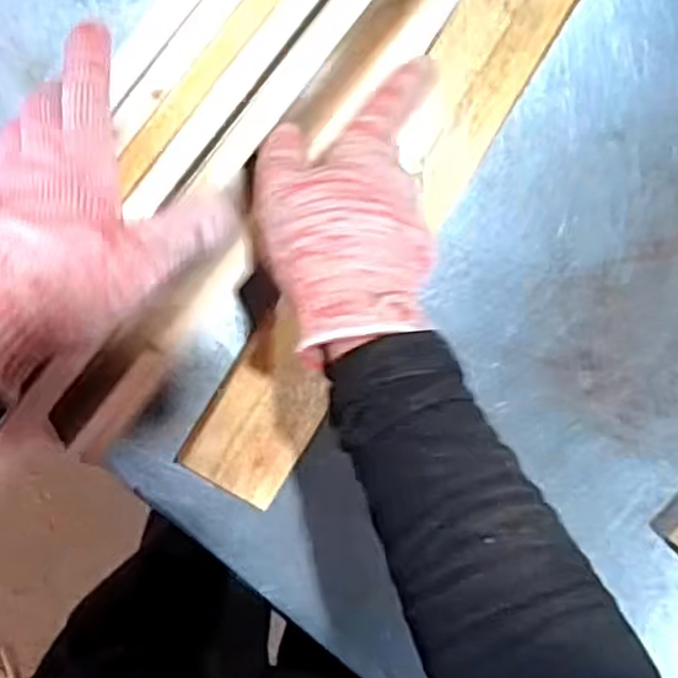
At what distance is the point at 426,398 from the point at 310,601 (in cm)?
21.5

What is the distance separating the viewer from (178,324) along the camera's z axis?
0.43 meters

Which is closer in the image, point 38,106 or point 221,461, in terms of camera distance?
point 38,106

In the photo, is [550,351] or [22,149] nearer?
[22,149]

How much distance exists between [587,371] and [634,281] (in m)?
0.06

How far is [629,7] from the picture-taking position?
50.0 centimetres

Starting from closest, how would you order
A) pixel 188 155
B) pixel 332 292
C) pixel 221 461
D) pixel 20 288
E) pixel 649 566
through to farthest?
pixel 20 288 < pixel 332 292 < pixel 188 155 < pixel 221 461 < pixel 649 566

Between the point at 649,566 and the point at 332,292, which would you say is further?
the point at 649,566

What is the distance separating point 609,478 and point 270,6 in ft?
1.12

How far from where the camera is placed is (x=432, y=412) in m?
0.35

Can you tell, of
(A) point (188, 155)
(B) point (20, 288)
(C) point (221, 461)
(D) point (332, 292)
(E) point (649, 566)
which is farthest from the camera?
(E) point (649, 566)

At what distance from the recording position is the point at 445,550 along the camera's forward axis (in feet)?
1.12

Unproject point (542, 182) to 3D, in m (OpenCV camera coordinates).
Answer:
(0.118, -0.093, 0.501)

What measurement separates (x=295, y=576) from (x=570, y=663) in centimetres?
21.8

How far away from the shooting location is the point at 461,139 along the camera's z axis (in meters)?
0.48

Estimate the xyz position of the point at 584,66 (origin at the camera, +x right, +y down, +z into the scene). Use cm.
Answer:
(14.1, -15.9, 49.7)

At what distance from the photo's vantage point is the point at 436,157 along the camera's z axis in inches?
18.74

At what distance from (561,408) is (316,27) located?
267 mm

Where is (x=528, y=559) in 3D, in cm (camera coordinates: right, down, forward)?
(7.0, 8.2, 32.8)

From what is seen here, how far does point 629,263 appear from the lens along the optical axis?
20.40 inches

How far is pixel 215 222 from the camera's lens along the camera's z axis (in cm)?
36.5

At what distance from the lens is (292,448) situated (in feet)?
1.59

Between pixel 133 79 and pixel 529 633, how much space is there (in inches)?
11.87
